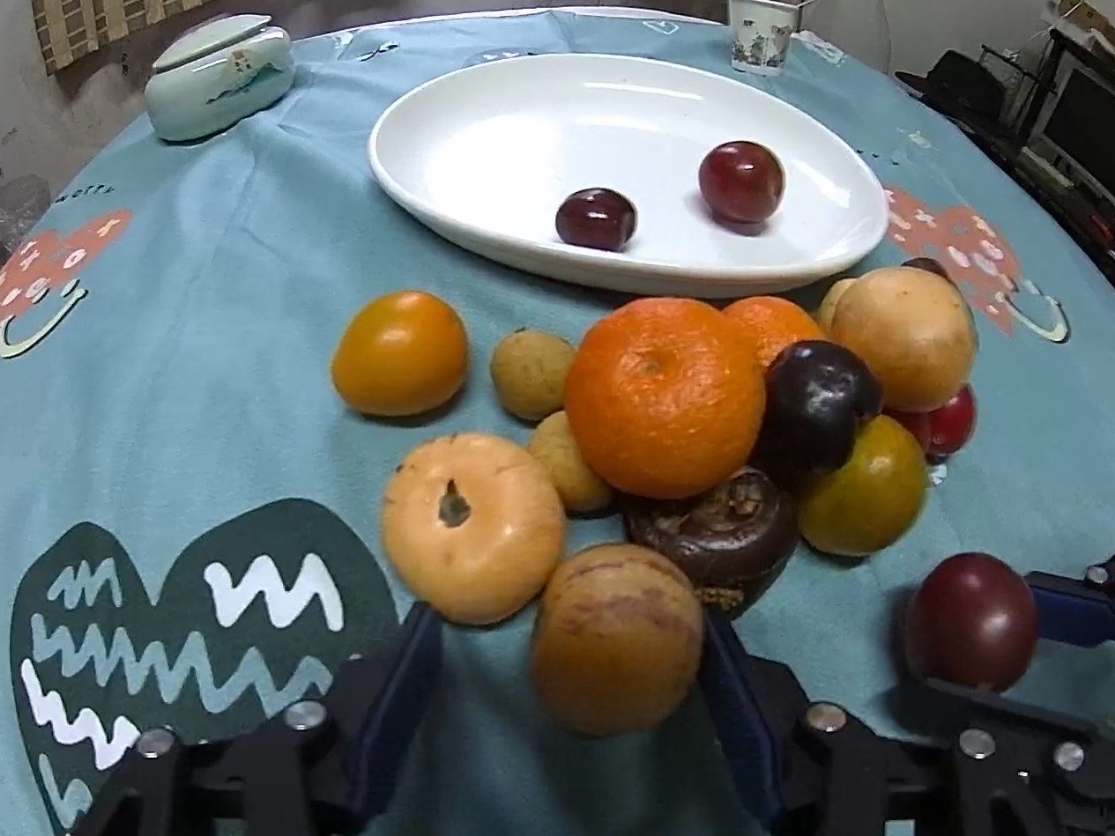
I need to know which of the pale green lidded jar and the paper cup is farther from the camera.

The paper cup.

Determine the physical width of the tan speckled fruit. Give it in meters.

0.033 m.

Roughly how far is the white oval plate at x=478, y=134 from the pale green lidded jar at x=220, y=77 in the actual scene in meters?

0.239 m.

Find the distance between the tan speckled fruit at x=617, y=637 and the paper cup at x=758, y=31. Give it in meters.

0.550 m.

